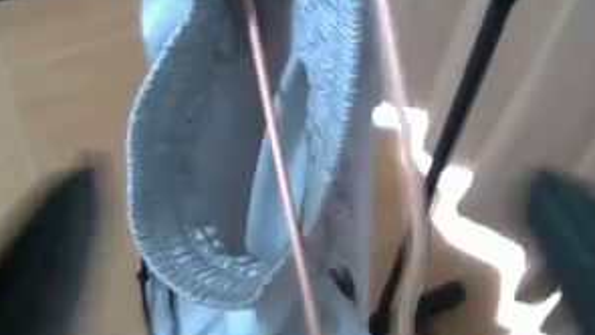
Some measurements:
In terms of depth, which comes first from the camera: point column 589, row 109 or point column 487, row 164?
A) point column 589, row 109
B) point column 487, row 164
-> A)
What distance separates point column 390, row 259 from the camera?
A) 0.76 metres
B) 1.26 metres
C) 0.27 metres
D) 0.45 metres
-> B)
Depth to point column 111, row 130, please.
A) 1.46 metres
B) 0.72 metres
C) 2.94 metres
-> A)
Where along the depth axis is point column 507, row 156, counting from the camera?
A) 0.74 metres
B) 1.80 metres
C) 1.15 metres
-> C)
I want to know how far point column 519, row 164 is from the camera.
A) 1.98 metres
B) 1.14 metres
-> B)
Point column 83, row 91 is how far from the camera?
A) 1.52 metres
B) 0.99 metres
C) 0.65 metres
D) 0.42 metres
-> A)
